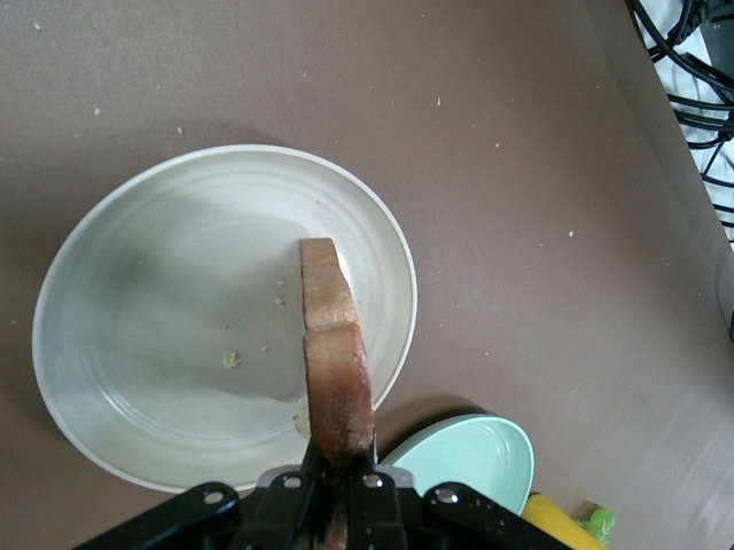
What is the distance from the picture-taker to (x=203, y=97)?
8.53 inches

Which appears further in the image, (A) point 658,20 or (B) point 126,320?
(A) point 658,20

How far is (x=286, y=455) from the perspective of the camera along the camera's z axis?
0.29 metres

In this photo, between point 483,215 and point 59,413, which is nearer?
point 59,413

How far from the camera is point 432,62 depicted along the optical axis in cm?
26.8

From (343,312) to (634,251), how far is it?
39.6 centimetres

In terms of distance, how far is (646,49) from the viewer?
354 millimetres

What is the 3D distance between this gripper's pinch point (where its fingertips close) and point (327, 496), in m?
0.04

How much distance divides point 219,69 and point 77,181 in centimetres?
8.5

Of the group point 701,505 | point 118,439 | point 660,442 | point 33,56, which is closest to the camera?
point 33,56

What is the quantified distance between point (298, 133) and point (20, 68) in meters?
0.12

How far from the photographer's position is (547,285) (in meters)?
0.39

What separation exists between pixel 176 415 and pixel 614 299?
1.338ft

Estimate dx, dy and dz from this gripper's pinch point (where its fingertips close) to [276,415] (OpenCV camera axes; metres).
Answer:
(-0.050, 0.025, 0.121)

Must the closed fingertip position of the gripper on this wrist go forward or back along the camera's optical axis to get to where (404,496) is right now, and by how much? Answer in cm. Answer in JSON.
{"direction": "back", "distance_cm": 4.7}

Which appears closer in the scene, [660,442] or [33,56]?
[33,56]

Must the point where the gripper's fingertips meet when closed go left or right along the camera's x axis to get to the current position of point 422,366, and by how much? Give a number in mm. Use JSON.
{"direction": "right", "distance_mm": 50}

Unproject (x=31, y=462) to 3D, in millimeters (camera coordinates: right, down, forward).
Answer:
(-177, 95, 231)

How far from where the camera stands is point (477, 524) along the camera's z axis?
0.10 meters

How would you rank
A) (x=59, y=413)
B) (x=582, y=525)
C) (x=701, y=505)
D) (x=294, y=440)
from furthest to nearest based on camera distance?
1. (x=701, y=505)
2. (x=582, y=525)
3. (x=294, y=440)
4. (x=59, y=413)

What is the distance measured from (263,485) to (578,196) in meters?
0.34

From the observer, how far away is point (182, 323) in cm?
24.0

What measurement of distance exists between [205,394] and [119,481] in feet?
0.23

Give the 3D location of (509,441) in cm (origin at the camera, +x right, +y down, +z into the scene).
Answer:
(12.6, 14.6, 40.0)

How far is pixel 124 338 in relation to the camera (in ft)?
0.74

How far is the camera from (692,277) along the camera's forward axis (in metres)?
0.51

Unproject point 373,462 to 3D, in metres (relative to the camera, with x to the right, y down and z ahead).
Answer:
(0.001, 0.055, 0.133)
